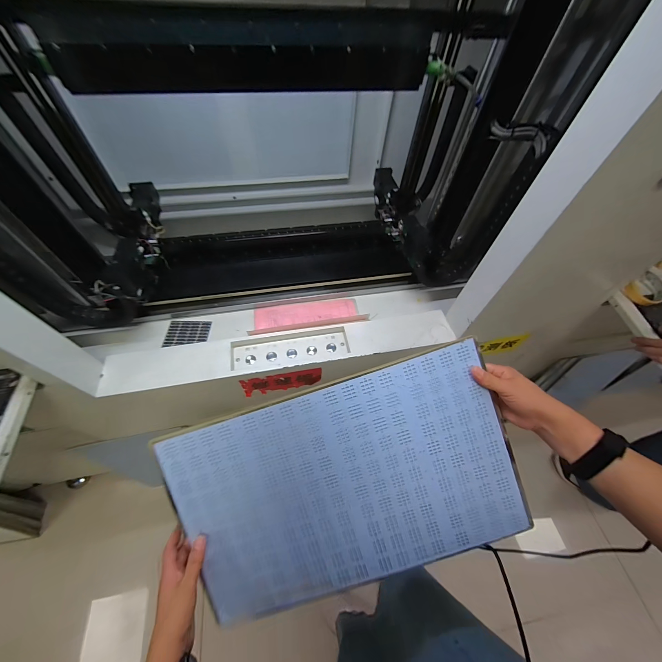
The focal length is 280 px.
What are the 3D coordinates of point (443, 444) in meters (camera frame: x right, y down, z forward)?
(0.164, 0.166, 0.407)

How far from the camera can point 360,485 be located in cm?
40.6

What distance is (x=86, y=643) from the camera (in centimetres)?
110.3

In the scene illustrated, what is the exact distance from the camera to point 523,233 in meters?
0.474

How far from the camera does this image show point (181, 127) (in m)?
0.809

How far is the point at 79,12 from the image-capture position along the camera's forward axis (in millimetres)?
396

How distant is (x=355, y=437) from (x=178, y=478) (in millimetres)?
261

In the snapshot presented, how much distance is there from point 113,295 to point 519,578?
2.103 metres

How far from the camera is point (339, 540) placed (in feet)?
1.352

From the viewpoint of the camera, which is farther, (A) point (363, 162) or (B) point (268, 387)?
(A) point (363, 162)

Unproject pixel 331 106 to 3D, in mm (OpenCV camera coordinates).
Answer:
(2, -701, 872)

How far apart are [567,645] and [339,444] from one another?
72.50 inches

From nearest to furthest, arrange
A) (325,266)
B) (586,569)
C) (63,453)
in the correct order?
1. (325,266)
2. (63,453)
3. (586,569)

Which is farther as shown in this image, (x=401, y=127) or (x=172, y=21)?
(x=401, y=127)

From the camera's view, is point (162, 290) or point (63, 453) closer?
point (162, 290)

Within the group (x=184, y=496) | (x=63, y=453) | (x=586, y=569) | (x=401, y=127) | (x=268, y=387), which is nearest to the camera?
(x=184, y=496)

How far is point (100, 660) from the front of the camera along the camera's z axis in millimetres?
1101

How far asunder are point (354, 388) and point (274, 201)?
0.918 meters

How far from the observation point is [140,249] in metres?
0.662

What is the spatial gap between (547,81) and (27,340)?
3.531 feet

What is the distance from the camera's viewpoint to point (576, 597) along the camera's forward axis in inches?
48.47

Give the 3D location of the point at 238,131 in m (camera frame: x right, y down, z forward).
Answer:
(-0.293, -0.633, 0.885)

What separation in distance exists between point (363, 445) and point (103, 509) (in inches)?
59.40
